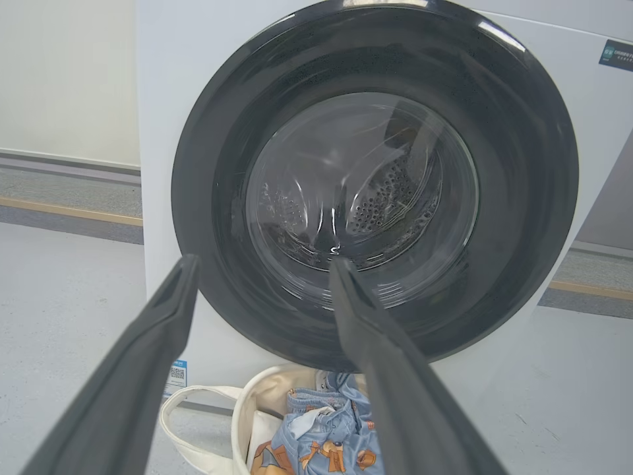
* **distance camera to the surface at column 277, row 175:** 432 millimetres.
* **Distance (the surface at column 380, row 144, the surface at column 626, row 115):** 287 millimetres.
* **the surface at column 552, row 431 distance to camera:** 782 millimetres.
